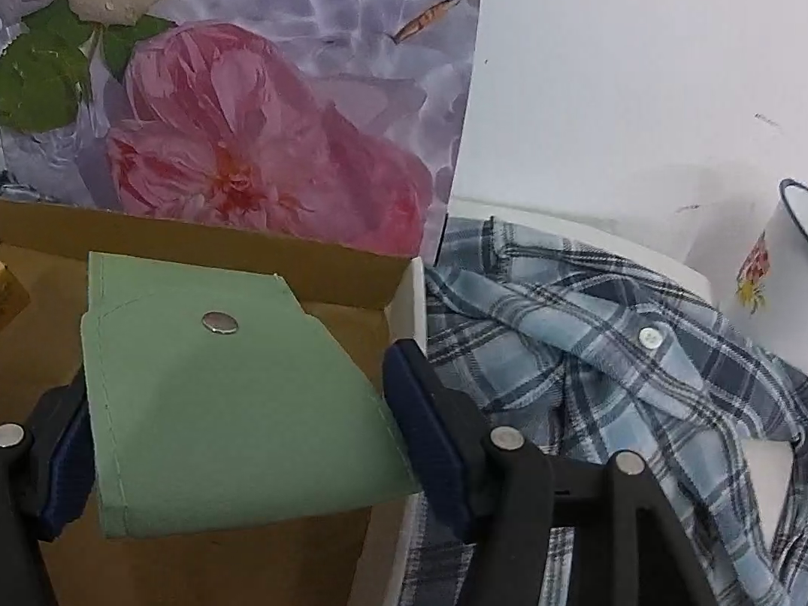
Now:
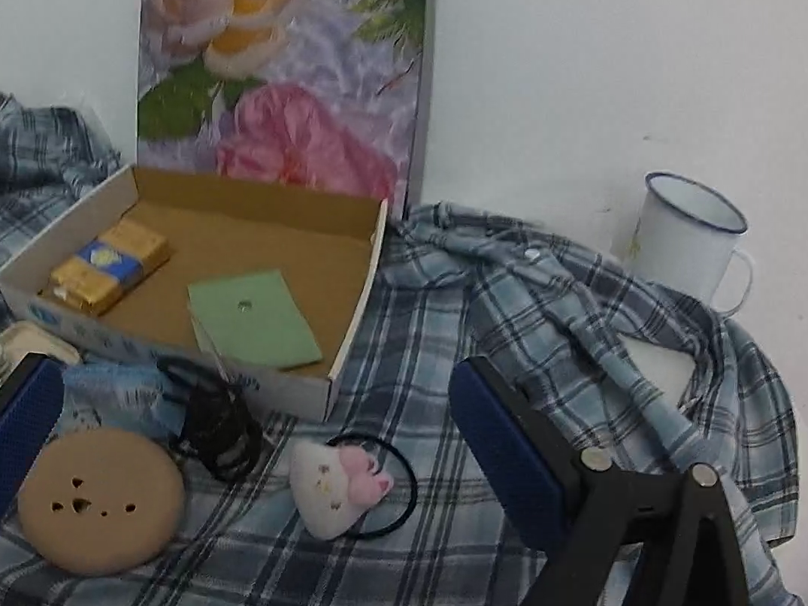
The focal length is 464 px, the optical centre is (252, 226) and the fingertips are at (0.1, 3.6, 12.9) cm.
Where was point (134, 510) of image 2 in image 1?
out of view
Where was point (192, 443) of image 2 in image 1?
out of view
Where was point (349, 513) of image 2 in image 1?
out of view
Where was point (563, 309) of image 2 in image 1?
[698, 461]
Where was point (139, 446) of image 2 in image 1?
out of view
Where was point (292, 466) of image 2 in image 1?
out of view
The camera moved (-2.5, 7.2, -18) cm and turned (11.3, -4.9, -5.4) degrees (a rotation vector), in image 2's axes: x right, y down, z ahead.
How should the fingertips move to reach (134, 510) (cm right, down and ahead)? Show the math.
Same point in image 1: out of view, so can't triangulate
Depth by eye ≈ 16.9 cm
Right of the camera ≈ -5.1 cm
Down from the camera ≈ 12.4 cm
From the fingertips = (right, down, depth) − fingertips = (-5.1, 12.4, 16.9) − (0.1, 3.6, 12.9) = (-5.2, 8.8, 4.0) cm
Between the fingers? no
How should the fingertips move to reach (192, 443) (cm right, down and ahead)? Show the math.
Same point in image 1: out of view, so can't triangulate
Depth by eye ≈ 20.4 cm
Right of the camera ≈ -2.9 cm
Down from the camera ≈ 10.4 cm
From the fingertips = (right, down, depth) − fingertips = (-2.9, 10.4, 20.4) − (0.1, 3.6, 12.9) = (-3.0, 6.8, 7.5) cm
Between the fingers? no
